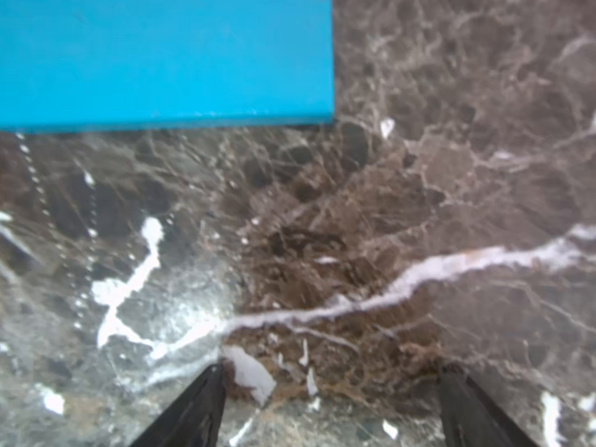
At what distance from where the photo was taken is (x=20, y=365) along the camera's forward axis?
0.355ft

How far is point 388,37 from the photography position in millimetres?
75

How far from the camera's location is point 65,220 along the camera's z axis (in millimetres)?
96

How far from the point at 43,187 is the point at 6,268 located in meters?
0.03

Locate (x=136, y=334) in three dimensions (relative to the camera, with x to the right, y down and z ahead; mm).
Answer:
(-54, 35, 102)

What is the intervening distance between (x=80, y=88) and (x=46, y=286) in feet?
0.21

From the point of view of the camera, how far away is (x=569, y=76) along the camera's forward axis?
71 mm

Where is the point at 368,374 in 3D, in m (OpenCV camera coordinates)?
(0.026, 0.050, 0.096)

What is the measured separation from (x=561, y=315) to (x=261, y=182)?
0.361ft

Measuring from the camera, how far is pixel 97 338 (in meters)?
0.10

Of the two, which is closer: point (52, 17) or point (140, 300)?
point (52, 17)

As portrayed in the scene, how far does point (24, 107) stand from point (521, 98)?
5.17 inches

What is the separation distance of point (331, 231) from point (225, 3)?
0.199ft

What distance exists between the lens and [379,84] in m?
0.08

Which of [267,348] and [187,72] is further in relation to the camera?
[267,348]

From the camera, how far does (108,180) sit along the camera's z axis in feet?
0.30

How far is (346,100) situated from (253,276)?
59mm

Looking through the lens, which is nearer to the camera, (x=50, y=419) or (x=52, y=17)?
(x=52, y=17)

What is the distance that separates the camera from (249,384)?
0.10 m

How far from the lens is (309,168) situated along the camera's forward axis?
0.09 metres

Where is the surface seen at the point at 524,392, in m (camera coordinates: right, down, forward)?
(0.083, 0.058, 0.091)
